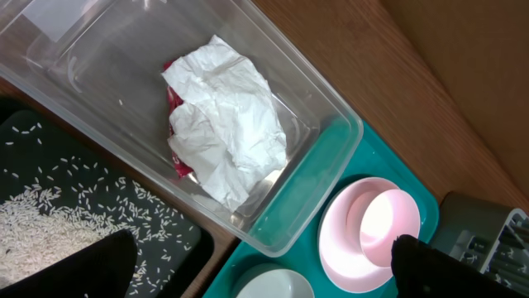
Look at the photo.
What's the distance from the claw tips to the pale pink plate located at (357, 276)? (in inches)
Answer:
around 16.5 inches
